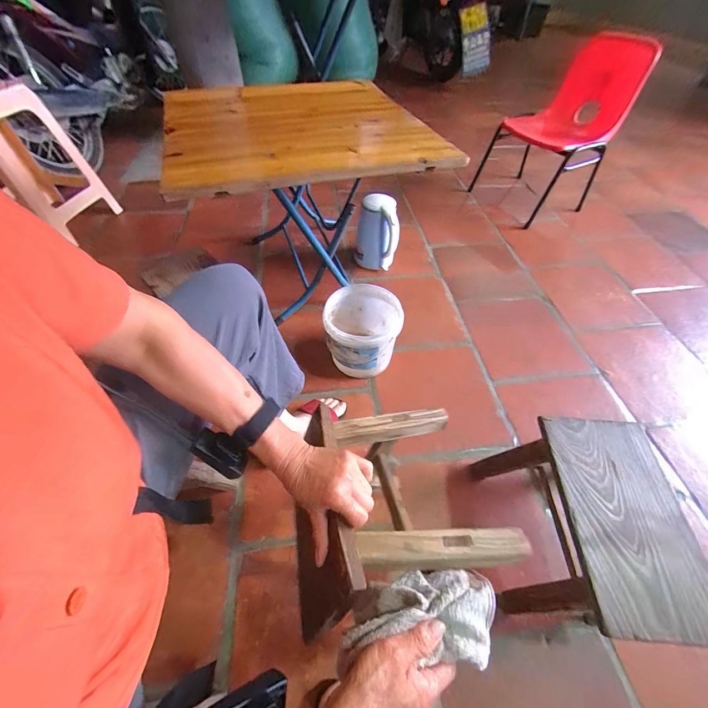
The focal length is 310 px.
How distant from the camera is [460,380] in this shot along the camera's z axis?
0.896 m

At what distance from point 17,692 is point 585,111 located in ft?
7.324

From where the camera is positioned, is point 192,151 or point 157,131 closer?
point 192,151

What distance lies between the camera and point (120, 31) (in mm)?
1760

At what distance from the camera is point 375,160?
2.470ft

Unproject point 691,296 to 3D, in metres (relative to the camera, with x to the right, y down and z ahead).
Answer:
(1.305, -0.222, 1.210)

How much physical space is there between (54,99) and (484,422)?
2.269 meters

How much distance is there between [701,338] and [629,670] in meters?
1.077

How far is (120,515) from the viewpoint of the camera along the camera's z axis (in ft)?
0.702

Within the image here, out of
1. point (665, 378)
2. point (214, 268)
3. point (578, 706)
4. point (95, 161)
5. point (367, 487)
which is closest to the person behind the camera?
point (367, 487)

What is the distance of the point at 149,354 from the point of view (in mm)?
322

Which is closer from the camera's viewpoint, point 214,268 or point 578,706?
point 214,268

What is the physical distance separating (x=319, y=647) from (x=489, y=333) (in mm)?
966

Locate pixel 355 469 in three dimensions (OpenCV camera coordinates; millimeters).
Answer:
(2, 146, 396)

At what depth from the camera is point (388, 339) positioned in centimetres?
78.4

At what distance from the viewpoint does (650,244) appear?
4.773 ft

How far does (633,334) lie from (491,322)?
1.541 ft

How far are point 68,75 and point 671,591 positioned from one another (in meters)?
2.541

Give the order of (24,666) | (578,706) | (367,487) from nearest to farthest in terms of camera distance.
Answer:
(24,666) → (367,487) → (578,706)

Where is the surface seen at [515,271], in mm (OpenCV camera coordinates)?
(662, -339, 1285)

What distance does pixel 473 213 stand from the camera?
1586mm

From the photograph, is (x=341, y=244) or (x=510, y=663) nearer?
(x=510, y=663)

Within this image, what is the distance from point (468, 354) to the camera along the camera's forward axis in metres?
1.001
